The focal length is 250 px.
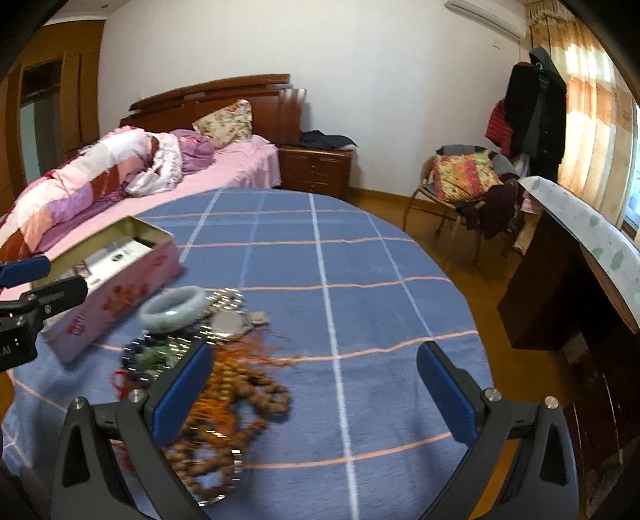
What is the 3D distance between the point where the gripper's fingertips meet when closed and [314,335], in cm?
8.7

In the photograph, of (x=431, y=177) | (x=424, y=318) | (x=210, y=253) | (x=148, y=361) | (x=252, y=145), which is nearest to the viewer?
(x=148, y=361)

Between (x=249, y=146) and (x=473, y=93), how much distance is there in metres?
1.952

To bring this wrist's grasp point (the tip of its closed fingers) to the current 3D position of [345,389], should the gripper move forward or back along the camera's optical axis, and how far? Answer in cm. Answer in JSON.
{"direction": "forward", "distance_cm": 4.1}

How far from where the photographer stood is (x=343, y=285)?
26.7 centimetres

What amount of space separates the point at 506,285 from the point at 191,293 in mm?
1766

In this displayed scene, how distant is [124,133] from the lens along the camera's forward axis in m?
0.742

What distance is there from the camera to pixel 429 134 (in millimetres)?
1682

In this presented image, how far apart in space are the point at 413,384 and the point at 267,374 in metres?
0.115

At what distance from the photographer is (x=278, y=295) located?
0.253m

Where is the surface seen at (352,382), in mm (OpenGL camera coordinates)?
(31, -84, -175)

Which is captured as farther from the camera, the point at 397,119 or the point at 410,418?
the point at 397,119

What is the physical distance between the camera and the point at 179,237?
1.082 ft

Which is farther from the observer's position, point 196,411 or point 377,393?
point 377,393

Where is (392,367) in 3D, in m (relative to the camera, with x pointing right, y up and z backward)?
(0.066, -0.076, -0.182)

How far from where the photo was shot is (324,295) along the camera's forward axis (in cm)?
25.5

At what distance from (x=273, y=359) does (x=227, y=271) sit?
0.133 meters

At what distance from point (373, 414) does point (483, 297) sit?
138.7cm

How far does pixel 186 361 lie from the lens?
0.085m

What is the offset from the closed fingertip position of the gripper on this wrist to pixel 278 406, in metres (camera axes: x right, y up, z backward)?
(-0.024, -0.053, -0.017)

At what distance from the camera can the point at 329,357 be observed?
0.195 m

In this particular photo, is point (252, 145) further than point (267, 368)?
Yes

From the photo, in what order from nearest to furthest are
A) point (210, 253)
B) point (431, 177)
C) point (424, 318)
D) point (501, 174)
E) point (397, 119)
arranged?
1. point (424, 318)
2. point (210, 253)
3. point (501, 174)
4. point (431, 177)
5. point (397, 119)

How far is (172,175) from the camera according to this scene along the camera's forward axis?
928 mm

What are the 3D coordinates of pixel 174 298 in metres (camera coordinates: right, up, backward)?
(-0.147, -0.026, -0.233)

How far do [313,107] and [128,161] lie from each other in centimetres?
152.0

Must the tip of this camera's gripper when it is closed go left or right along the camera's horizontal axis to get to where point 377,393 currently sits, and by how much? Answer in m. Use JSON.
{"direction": "right", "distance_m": 0.049}
